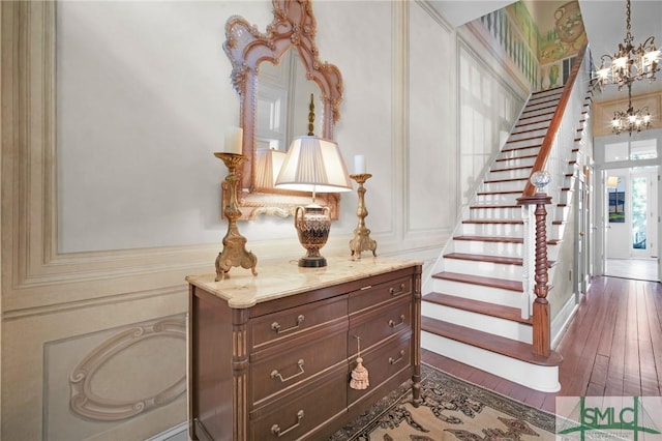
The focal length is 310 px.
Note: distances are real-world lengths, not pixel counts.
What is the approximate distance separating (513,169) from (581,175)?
0.87 m

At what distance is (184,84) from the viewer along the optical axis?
57.8 inches

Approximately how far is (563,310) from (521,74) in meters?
4.75

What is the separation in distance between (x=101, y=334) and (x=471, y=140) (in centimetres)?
426

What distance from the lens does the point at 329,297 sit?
1333 millimetres

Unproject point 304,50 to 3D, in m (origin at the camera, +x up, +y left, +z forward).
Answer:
(1.08, 0.17, 1.95)

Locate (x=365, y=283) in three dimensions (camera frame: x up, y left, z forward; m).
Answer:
(-0.31, -0.17, 1.51)

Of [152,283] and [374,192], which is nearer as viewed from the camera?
[152,283]

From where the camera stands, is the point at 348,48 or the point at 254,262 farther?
the point at 348,48

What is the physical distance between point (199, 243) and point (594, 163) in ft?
24.1

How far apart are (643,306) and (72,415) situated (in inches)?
218

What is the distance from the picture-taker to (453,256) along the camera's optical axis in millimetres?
3406

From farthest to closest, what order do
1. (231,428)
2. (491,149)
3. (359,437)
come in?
(491,149), (359,437), (231,428)

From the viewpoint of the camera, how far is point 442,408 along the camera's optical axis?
1857 mm

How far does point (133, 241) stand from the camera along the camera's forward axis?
4.37ft

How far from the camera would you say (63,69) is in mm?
1167

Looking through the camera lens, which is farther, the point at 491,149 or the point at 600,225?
the point at 600,225

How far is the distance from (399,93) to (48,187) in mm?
2585

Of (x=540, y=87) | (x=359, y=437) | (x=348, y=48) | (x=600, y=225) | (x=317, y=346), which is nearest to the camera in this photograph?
(x=317, y=346)

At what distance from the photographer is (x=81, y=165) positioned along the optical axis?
3.96ft

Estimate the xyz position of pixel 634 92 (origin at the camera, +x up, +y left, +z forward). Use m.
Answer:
(2.52, -5.99, 6.07)

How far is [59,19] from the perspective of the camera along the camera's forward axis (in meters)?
1.16

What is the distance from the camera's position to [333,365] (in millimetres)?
1369
